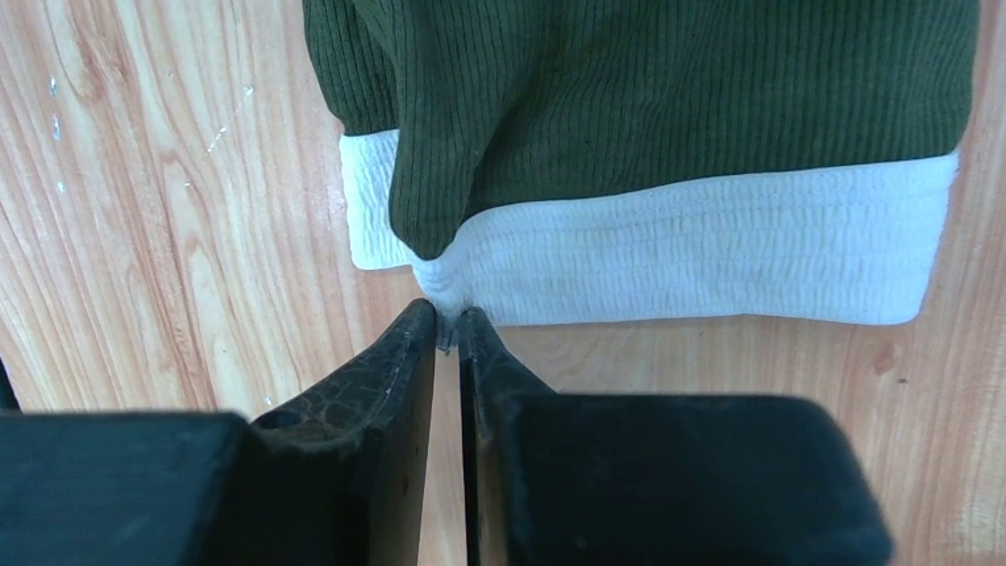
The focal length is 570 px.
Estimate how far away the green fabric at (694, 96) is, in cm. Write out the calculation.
Real size ≈ 14.4 cm
Edges: (325, 96), (969, 96)
Size in the image = 969 - 325 = 644 px
Distance from the camera = focal length · real size / size in the image = 570 · 14.4 / 644 = 12.7 cm
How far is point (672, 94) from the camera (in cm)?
12.5
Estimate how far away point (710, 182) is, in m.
0.131
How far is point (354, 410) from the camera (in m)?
0.080
